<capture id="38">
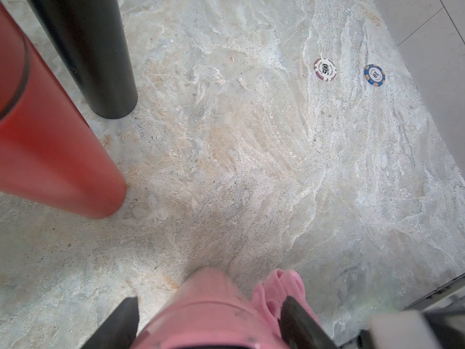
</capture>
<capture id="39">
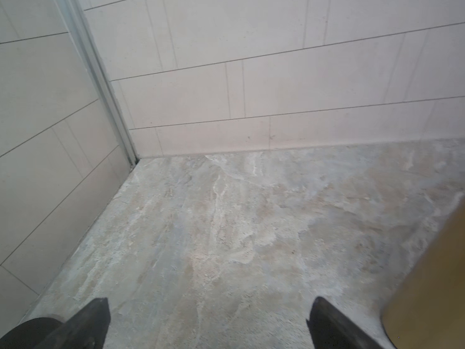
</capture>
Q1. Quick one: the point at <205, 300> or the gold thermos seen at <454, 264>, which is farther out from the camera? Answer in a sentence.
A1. The point at <205, 300> is the more distant one.

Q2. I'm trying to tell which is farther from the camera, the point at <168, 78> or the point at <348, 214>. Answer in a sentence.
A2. The point at <168, 78> is further.

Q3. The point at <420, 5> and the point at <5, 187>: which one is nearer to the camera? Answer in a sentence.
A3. The closer one is the point at <5, 187>.

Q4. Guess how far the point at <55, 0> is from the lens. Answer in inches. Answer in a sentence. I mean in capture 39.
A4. The depth is 15.0 in.

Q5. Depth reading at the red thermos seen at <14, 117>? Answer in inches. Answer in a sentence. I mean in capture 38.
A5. The camera is 2.7 in from the red thermos seen at <14, 117>.

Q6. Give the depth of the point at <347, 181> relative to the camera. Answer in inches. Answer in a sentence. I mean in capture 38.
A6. That's 13.3 in.

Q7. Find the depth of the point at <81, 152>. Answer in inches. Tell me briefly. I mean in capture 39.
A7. About 16.6 in.

